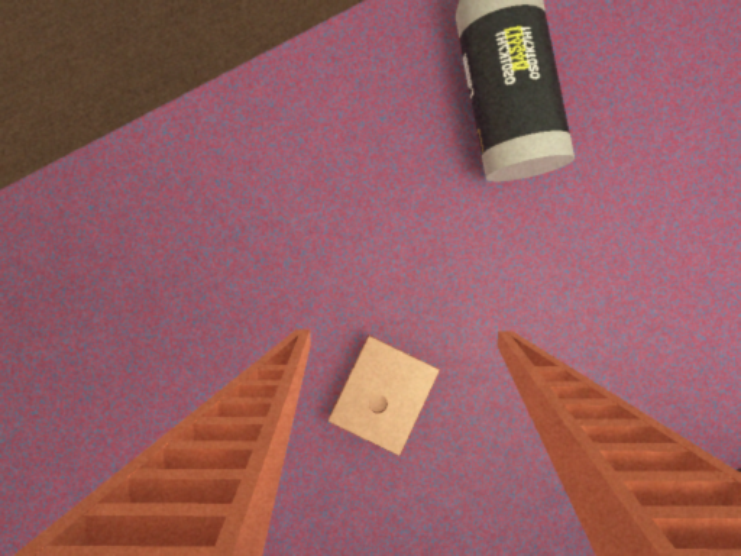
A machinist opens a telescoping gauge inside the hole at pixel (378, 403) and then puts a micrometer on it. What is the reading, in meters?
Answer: 0.012
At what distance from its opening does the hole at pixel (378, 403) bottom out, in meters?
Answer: 0.006
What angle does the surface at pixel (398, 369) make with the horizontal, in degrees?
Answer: 0
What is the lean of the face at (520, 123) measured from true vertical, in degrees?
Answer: 69
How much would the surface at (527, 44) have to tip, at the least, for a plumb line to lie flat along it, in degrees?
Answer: 83
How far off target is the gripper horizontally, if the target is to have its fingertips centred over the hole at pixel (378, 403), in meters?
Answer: 0.051
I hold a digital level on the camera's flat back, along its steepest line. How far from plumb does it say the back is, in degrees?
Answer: 86
